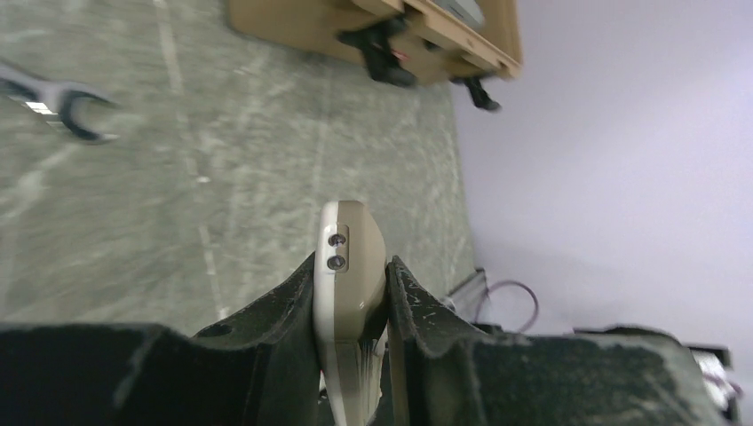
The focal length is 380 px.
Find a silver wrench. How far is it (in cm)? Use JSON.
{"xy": [53, 98], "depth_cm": 26.1}
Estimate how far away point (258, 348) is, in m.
0.061
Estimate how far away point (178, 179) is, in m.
0.331
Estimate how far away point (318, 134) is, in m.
0.477
